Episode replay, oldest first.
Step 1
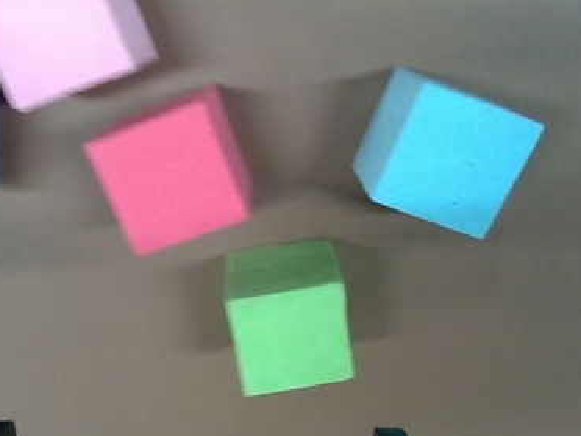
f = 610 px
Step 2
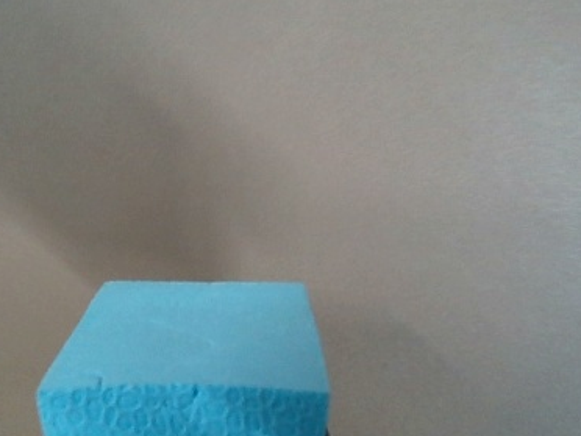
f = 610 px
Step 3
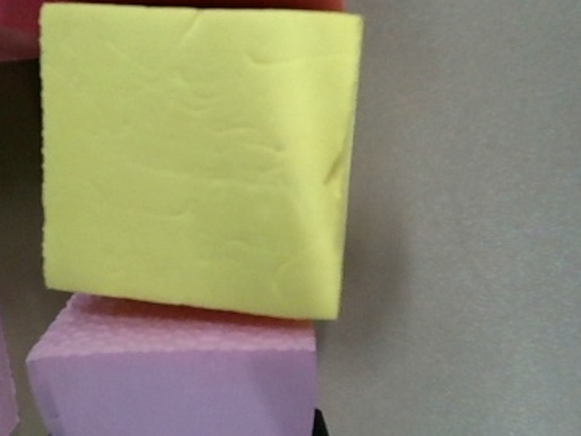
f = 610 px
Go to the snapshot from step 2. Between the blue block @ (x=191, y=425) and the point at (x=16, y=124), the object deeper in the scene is the point at (x=16, y=124).
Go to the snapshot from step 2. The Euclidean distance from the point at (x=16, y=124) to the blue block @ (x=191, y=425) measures 19 centimeters.
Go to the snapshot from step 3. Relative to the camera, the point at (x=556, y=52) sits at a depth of 16 centimeters.
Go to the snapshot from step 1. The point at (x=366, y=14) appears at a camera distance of 32 centimeters.
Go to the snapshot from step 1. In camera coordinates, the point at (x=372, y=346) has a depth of 39 centimeters.
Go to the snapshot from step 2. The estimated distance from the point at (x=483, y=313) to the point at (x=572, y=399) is 5 centimeters.
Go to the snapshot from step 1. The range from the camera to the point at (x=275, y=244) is 36 centimeters.
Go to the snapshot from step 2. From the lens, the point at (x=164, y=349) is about 13 centimeters away.
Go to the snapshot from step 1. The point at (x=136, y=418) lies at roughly 40 centimeters from the camera.
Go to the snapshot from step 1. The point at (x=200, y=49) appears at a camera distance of 32 centimeters.
